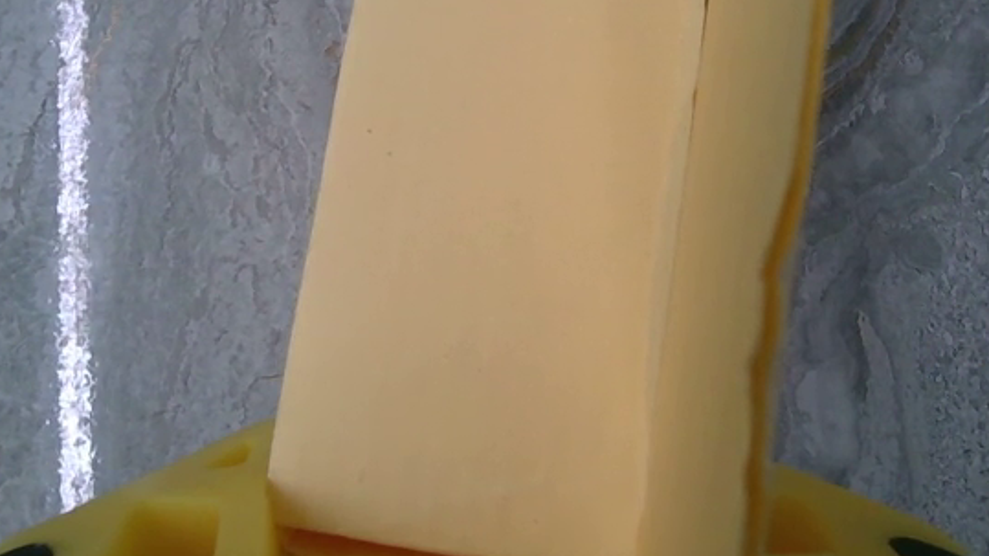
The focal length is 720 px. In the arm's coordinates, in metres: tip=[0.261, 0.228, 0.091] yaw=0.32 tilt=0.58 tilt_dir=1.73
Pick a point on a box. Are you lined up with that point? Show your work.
Box: pixel (512, 155)
Where the gripper would land: (467, 462)
Error right in the image ≈ 0.002 m
Error up in the image ≈ 0.036 m
Image right, in the arm's axes = (cos(yaw), sin(yaw)) = (cos(0.32), sin(0.32)) = (0.949, 0.315)
Image up, in the arm's axes = (-sin(yaw), cos(yaw)) = (-0.315, 0.949)
Move = error right × image right + error up × image up = 0.002 × (0.949, 0.315) + 0.036 × (-0.315, 0.949) = (-0.009, 0.035) m
Goal = tip + move = (0.261, 0.228) + (-0.009, 0.035) = (0.252, 0.263) m
Distance to move = √((-0.009)² + 0.035²) = 0.036 m
Lined up (within 0.02 m)? 0.036 ≥ 0.02, so no
